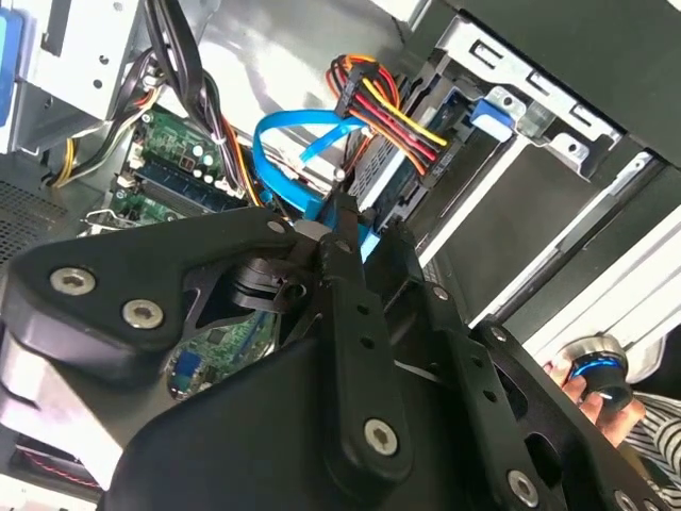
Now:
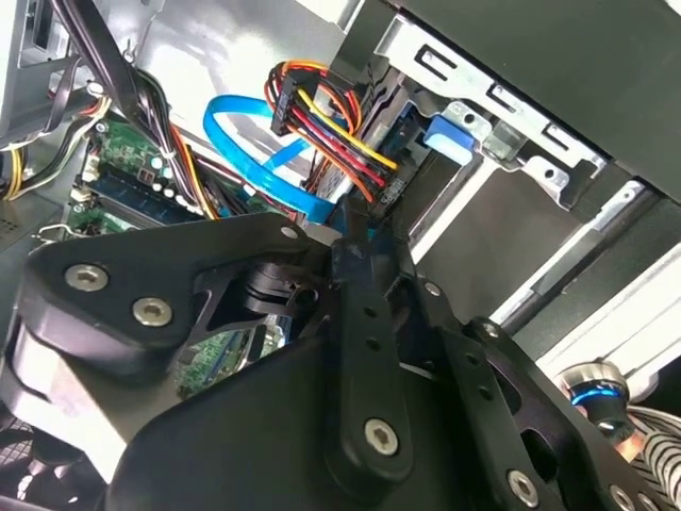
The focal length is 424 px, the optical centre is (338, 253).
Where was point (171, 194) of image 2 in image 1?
[211, 180]
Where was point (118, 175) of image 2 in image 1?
[161, 162]
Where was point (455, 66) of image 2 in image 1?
[502, 57]
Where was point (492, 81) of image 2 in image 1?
[531, 69]
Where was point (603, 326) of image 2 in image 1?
[604, 301]
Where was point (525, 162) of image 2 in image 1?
[550, 139]
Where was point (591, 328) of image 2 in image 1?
[593, 304]
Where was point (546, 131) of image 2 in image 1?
[573, 111]
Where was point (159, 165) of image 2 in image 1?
[199, 153]
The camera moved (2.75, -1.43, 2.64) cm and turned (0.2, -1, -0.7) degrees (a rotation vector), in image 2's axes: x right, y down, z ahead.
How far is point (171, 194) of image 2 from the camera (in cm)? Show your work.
In image 1: (211, 180)
Lens distortion: small
Without the rotation = (211, 180) rotated by (-0.2, 1, 0.7) degrees = (220, 180)
Shift in x = 220 - 171 = 49 px
Pixels from centre = 220 - 338 = -118 px
Depth = (focal length × move right - pixels from centre × move ahead) / shift = (424 × 2.75 - (-118) × 2.64) / 49 = (1166 - (-311.52)) / 49 = 1477.52 / 49 = 30.2 cm
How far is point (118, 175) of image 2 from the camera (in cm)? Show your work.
In image 1: (161, 162)
Lens distortion: small
Without the rotation = (161, 162) rotated by (-0.2, 1, 0.7) degrees = (171, 162)
Shift in x = 171 - 118 = 53 px
Pixels from centre = 171 - 338 = -167 px
Depth = (focal length × move right - pixels from centre × move ahead) / shift = (424 × 2.75 - (-167) × 2.64) / 53 = (1166 - (-440.88)) / 53 = 1606.88 / 53 = 30.3 cm
